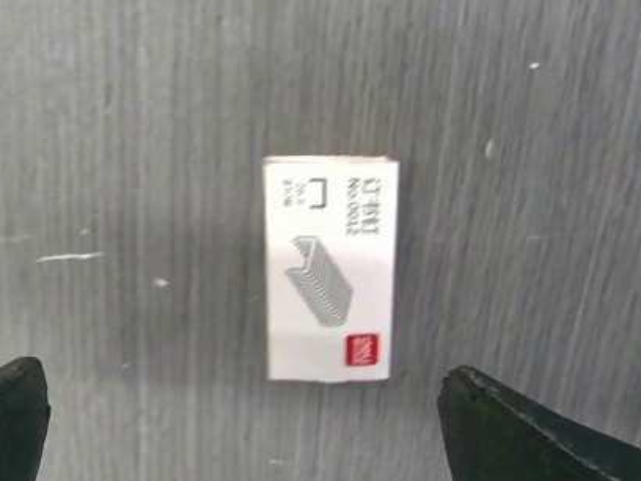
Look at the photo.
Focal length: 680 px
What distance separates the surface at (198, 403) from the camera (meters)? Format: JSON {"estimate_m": 0.187}
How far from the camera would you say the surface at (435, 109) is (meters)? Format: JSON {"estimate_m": 0.174}
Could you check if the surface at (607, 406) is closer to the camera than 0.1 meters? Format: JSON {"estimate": false}
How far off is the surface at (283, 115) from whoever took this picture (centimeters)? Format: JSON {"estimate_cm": 17.1}
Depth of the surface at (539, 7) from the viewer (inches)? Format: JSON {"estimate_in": 6.7}
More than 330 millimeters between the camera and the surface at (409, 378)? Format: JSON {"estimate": false}
